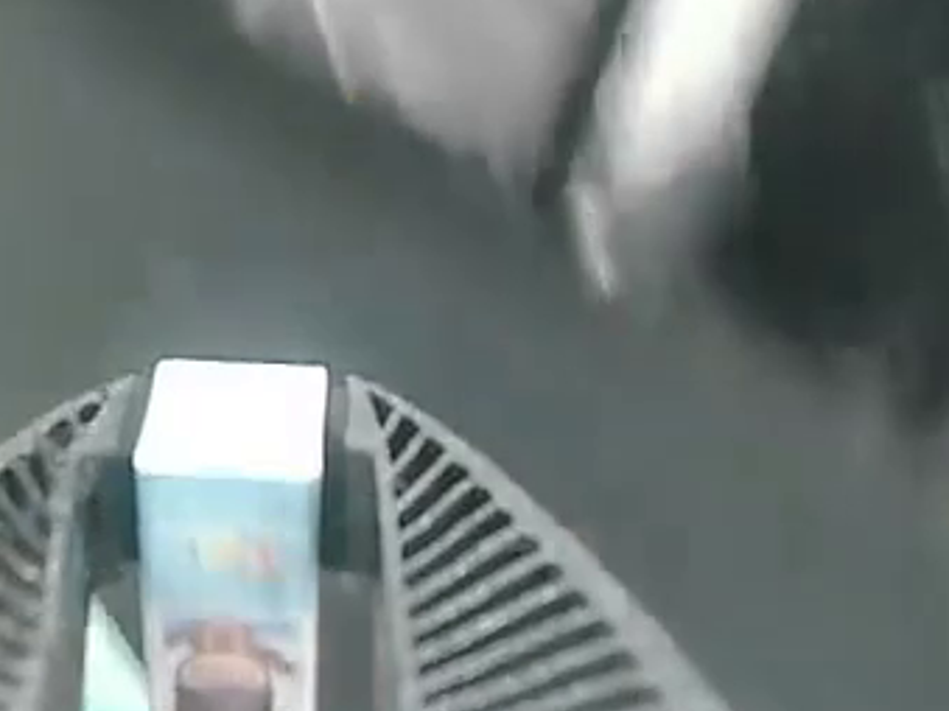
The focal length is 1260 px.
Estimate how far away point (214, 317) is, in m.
0.429
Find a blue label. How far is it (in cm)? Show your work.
Position in the image: (233, 617)
Endpoints: (143, 620), (317, 626)
Apparent span = √((317 - 143)² + (626 - 620)²) = 174 px
Actual span ≈ 1.7 cm
Depth = focal length · actual span / apparent span = 1260 · 1.7 / 174 = 12.3 cm
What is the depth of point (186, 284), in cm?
43.6
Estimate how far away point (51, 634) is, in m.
0.092
